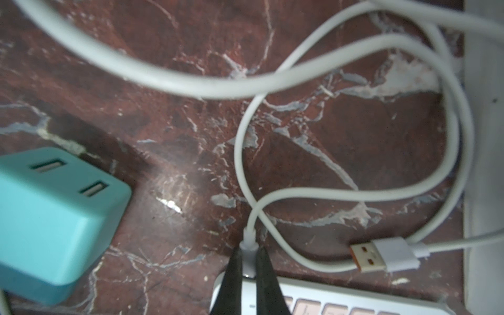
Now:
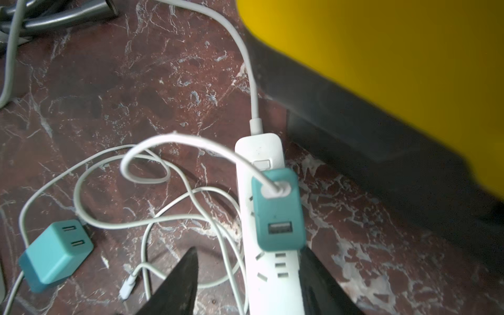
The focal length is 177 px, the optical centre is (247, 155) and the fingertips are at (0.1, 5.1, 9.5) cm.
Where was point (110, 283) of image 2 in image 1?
[196, 232]
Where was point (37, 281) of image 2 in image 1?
[47, 285]
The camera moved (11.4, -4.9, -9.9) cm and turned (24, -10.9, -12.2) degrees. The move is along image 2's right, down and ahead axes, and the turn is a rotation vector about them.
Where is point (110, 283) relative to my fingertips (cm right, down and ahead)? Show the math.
Match in image 1: (196, 232)
Lens distortion: small
With the camera's turn undone = (196, 232) rotated by (-24, 10.9, 12.2) degrees = (193, 324)
Parallax in x = 193 - 110 = 83 px
Pixels from centre = 193 - 247 = -54 px
Depth = (focal length * move right - pixels from centre * move ahead) / parallax = (177 * 11.4 - (-54) * (-9.9)) / 83 = (2017.8 - 534.6) / 83 = 1483.2 / 83 = 17.9 cm
Right of the camera: about -13.9 cm
Down from the camera: about 12.2 cm
Offset = (right, down, depth) - fingertips = (-13.9, 12.2, 17.9) - (0.1, 5.1, 9.5) = (-14.0, 7.1, 8.4) cm
Is that point where the fingertips would close? no
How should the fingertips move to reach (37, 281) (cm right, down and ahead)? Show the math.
Match in image 1: (47, 285)
Lens distortion: small
With the camera's turn undone = (47, 285) rotated by (-24, 10.9, 12.2) degrees = (19, 336)
Parallax in y = 336 - 281 = 55 px
Pixels from centre = 336 - 155 = 181 px
Depth = (focal length * move down - pixels from centre * move ahead) / parallax = (177 * (-4.9) - 181 * (-9.9)) / 55 = (-867.3 - (-1791.9)) / 55 = 924.6 / 55 = 16.8 cm
Right of the camera: about -19.9 cm
Down from the camera: about 11.2 cm
Offset = (right, down, depth) - fingertips = (-19.9, 11.2, 16.8) - (0.1, 5.1, 9.5) = (-20.0, 6.1, 7.3) cm
Is that point where the fingertips would close? no
